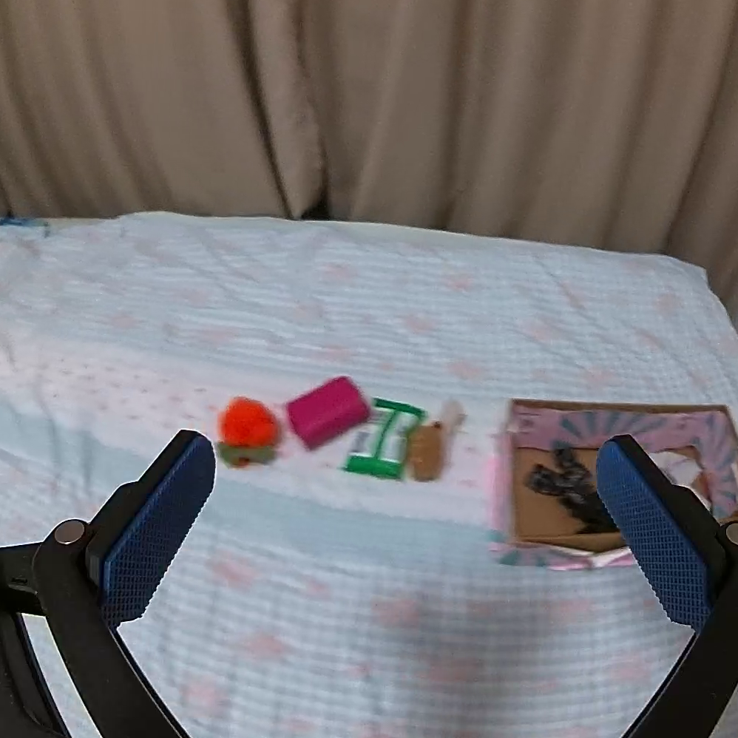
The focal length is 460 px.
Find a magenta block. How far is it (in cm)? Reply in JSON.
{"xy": [330, 410], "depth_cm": 57.5}
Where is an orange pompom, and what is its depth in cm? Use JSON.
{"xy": [246, 424], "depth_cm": 53.0}
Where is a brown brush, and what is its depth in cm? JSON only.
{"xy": [433, 447], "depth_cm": 54.5}
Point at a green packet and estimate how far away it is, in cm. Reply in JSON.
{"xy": [383, 447], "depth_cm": 56.4}
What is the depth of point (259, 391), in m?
0.636
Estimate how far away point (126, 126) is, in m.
0.784
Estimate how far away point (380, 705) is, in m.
0.338
